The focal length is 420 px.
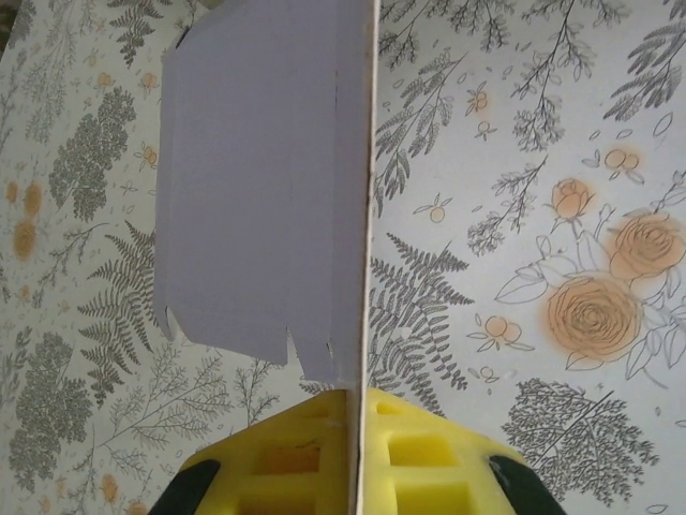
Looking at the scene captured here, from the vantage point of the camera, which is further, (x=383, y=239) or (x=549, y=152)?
(x=383, y=239)

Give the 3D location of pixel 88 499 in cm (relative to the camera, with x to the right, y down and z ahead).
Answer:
(-22.0, 20.5, 35.2)

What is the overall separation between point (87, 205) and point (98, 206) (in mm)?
16

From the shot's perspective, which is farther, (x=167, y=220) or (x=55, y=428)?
(x=55, y=428)

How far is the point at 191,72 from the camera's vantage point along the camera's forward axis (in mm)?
307

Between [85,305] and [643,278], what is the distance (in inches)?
16.01

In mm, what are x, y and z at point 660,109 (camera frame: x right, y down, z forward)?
(143, -68, 188)

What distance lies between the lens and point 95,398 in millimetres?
353

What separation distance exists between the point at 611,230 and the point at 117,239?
0.35 m

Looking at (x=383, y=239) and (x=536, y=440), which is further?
(x=383, y=239)

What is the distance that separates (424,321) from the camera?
232 millimetres

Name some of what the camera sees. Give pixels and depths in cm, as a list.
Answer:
- paper box [257, 193]: 26.9 cm

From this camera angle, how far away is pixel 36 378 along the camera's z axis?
1.284ft

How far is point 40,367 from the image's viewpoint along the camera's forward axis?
38.9 cm

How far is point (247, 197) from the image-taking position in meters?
0.27

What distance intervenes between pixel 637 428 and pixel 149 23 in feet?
1.41

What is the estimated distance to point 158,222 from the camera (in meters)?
0.33

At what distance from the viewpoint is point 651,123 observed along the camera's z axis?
0.19 m
